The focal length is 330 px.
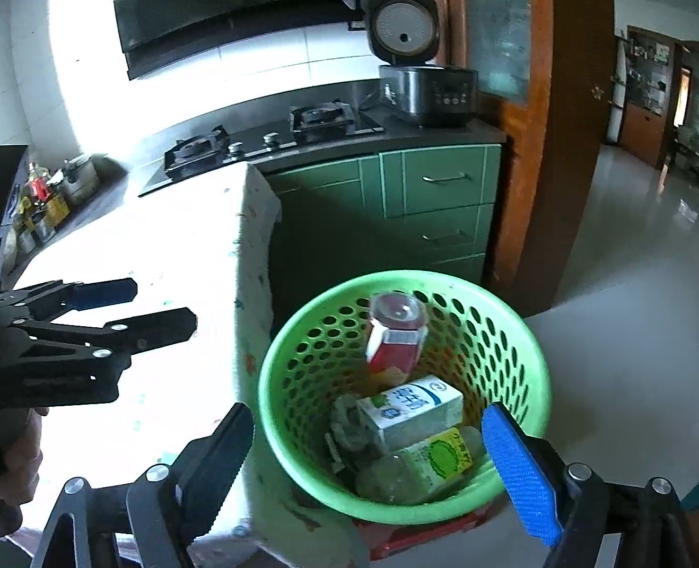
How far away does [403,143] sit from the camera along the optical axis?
2.725 ft

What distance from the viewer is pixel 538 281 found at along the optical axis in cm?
111.9

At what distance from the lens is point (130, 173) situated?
1082 mm

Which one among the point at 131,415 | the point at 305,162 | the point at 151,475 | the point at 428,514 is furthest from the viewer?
the point at 305,162

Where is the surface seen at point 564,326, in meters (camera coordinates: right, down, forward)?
(0.926, 0.164, 1.181)

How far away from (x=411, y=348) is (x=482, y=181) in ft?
2.624

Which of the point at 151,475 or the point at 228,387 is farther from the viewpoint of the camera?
the point at 228,387

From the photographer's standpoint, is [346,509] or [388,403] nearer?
[346,509]

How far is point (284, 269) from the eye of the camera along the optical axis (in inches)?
39.64

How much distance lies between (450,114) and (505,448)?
0.961 m

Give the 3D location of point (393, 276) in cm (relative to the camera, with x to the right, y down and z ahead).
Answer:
(5.1, -0.9, 37.8)

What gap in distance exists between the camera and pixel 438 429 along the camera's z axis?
13.03 inches

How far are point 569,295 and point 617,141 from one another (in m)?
4.094

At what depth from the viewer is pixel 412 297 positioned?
376 mm

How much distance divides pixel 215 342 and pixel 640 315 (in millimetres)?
1810

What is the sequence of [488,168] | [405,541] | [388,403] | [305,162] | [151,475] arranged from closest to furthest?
[151,475], [388,403], [405,541], [305,162], [488,168]

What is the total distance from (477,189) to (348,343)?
78.1 cm

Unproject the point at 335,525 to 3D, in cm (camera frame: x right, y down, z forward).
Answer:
(-1.7, 23.9, 26.1)

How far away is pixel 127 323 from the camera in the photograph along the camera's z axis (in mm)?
128

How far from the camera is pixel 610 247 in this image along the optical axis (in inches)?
61.84

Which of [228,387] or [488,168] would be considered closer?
[228,387]

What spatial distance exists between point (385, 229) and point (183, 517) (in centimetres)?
97.5

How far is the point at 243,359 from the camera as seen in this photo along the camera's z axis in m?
0.303
